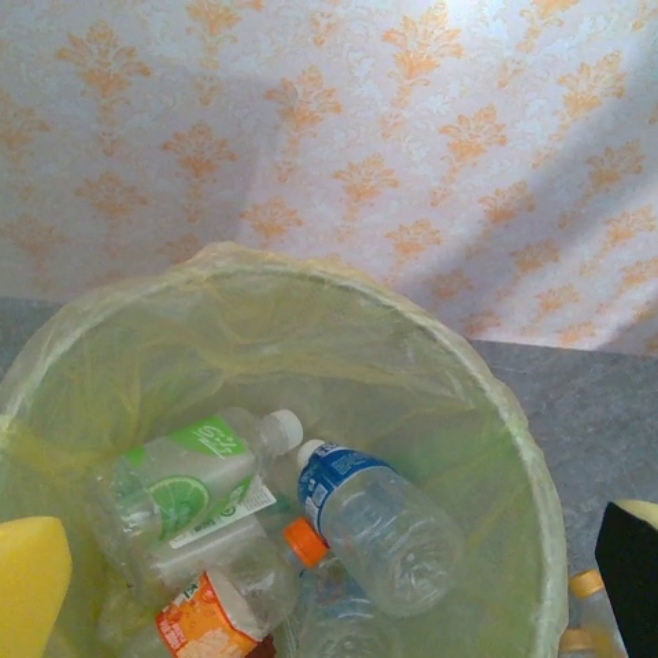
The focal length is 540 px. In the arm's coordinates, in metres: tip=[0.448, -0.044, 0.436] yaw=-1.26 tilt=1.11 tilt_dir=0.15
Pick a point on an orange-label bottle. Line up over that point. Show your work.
Orange-label bottle: pixel (209, 618)
Going straight down, the gripper lands: below the picture
Error right in the picture ≈ 0.010 m
Error up in the picture ≈ 0.023 m
Picture right, in the arm's axes = (cos(yaw), sin(yaw)) = (cos(-1.26), sin(-1.26)) = (0.306, -0.952)
Picture up, in the arm's axes = (-sin(yaw), cos(yaw)) = (0.952, 0.306)
Move = error right × picture right + error up × picture up = 0.010 × (0.306, -0.952) + 0.023 × (0.952, 0.306) = (0.025, -0.002) m
New position = tip + move = (0.448, -0.044) + (0.025, -0.002) = (0.473, -0.046) m
Length of the move = √(0.025² + (-0.002)²) = 0.025 m
Already lined up (within 0.02 m)? 0.025 ≥ 0.02, so no
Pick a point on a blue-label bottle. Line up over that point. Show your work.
Blue-label bottle: pixel (372, 514)
Going straight down, the gripper lands: below the picture
Error right in the picture ≈ 0.093 m
Error up in the picture ≈ 0.074 m
Picture right, in the arm's axes = (cos(yaw), sin(yaw)) = (cos(-1.26), sin(-1.26)) = (0.306, -0.952)
Picture up, in the arm's axes = (-sin(yaw), cos(yaw)) = (0.952, 0.306)
Move = error right × picture right + error up × picture up = 0.093 × (0.306, -0.952) + 0.074 × (0.952, 0.306) = (0.099, -0.066) m
New position = tip + move = (0.448, -0.044) + (0.099, -0.066) = (0.547, -0.110) m
Length of the move = √(0.099² + (-0.066)²) = 0.119 m
Already lined up (within 0.02 m)? 0.119 ≥ 0.02, so no
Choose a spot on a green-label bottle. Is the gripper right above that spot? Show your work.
Green-label bottle: pixel (187, 485)
Going straight down, the gripper lands: below the picture
Error right in the picture ≈ -0.017 m
Error up in the picture ≈ 0.091 m
Picture right, in the arm's axes = (cos(yaw), sin(yaw)) = (cos(-1.26), sin(-1.26)) = (0.306, -0.952)
Picture up, in the arm's axes = (-sin(yaw), cos(yaw)) = (0.952, 0.306)
Move = error right × picture right + error up × picture up = -0.017 × (0.306, -0.952) + 0.091 × (0.952, 0.306) = (0.081, 0.044) m
New position = tip + move = (0.448, -0.044) + (0.081, 0.044) = (0.529, 0.000) m
Length of the move = √(0.081² + 0.044²) = 0.092 m
Lined up (within 0.02 m)? 0.092 ≥ 0.02, so no
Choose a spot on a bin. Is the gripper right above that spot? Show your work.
Bin: pixel (516, 439)
Going straight down, the gripper lands: below the picture
Error right in the picture ≈ 0.145 m
Error up in the picture ≈ 0.095 m
Picture right, in the arm's axes = (cos(yaw), sin(yaw)) = (cos(-1.26), sin(-1.26)) = (0.306, -0.952)
Picture up, in the arm's axes = (-sin(yaw), cos(yaw)) = (0.952, 0.306)
Move = error right × picture right + error up × picture up = 0.145 × (0.306, -0.952) + 0.095 × (0.952, 0.306) = (0.135, -0.109) m
New position = tip + move = (0.448, -0.044) + (0.135, -0.109) = (0.583, -0.153) m
Length of the move = √(0.135² + (-0.109)²) = 0.174 m
Lined up (within 0.02 m)? 0.174 ≥ 0.02, so no
